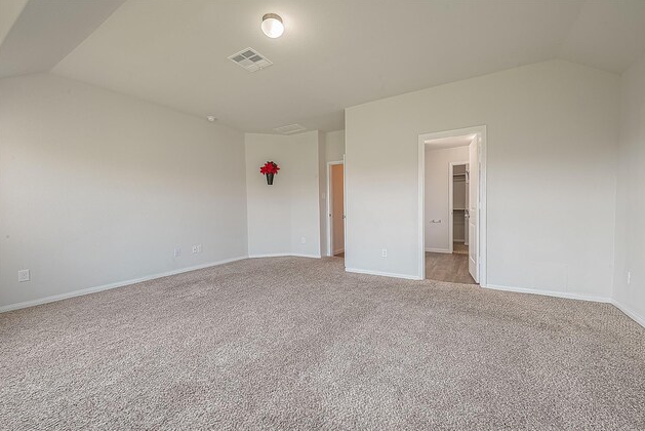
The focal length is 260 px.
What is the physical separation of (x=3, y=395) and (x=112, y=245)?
8.08 ft

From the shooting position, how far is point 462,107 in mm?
3504

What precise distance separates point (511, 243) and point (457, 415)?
8.65 feet

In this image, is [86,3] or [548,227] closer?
[86,3]

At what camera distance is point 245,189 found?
5.77 meters

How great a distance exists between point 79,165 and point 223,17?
8.95 feet

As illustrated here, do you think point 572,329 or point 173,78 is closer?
point 572,329

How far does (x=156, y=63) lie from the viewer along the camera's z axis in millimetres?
2954

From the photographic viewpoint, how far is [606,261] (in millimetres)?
2881

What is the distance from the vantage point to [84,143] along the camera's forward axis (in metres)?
3.41

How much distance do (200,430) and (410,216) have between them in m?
3.43

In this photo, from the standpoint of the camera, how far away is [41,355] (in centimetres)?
197

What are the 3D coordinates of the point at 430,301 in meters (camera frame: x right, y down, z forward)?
(1.23, 0.98, 3.00)

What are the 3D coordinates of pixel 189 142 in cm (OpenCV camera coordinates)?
(-235, -129, 463)

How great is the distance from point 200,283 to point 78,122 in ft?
8.52

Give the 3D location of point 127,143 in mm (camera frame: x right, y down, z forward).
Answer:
(-2840, -1053, 3826)

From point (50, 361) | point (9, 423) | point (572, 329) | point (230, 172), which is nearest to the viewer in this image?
point (9, 423)

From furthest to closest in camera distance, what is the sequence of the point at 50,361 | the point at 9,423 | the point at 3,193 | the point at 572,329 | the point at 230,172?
the point at 230,172 > the point at 3,193 > the point at 572,329 > the point at 50,361 > the point at 9,423

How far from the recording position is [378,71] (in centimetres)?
321

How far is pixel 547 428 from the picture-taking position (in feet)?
4.18

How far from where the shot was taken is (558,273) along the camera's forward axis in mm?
3071

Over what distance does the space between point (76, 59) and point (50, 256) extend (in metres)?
2.28

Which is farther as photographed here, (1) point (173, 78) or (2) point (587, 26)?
(1) point (173, 78)
